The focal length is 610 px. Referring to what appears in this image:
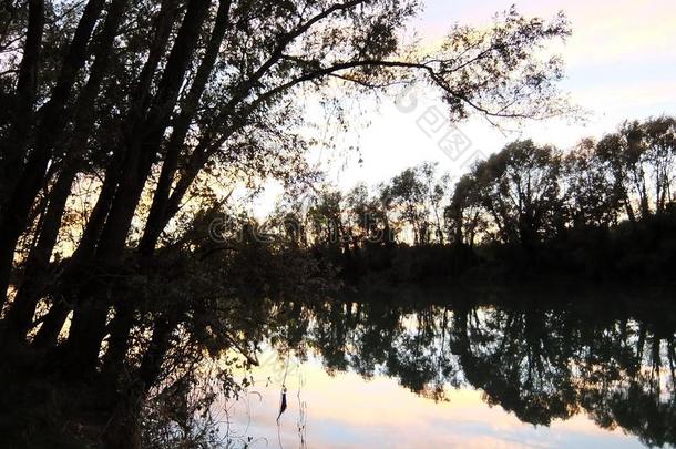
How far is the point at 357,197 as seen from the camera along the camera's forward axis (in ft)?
111

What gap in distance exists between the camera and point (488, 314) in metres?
22.2

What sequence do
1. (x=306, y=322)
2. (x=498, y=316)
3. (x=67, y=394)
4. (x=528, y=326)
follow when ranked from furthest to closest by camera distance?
(x=498, y=316) > (x=528, y=326) > (x=306, y=322) > (x=67, y=394)

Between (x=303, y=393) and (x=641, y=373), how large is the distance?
592 centimetres

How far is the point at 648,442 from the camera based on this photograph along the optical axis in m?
7.06

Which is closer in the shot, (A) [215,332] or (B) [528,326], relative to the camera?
(A) [215,332]

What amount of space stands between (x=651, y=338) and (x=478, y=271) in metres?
29.4

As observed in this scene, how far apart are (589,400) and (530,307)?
15.1 m

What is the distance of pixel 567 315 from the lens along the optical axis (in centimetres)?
1998

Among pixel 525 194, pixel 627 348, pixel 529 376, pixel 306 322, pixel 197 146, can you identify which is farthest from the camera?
pixel 525 194

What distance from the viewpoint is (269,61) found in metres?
6.95

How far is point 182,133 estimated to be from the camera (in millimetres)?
5844

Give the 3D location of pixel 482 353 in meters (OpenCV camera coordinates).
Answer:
(3.21, 2.85, 13.65)

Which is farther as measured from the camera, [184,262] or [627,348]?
[627,348]

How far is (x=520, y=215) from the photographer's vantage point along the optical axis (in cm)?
4053

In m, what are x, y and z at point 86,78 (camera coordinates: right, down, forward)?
(-2.32, -1.35, 5.68)

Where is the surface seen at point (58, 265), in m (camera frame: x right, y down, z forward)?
(-2.76, 0.40, 6.07)

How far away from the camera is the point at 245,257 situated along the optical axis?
615 cm

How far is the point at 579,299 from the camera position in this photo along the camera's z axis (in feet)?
84.8

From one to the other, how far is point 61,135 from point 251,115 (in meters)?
1.87

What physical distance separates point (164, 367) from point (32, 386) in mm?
1520

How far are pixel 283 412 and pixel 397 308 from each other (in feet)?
59.2

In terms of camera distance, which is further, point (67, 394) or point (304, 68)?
point (304, 68)
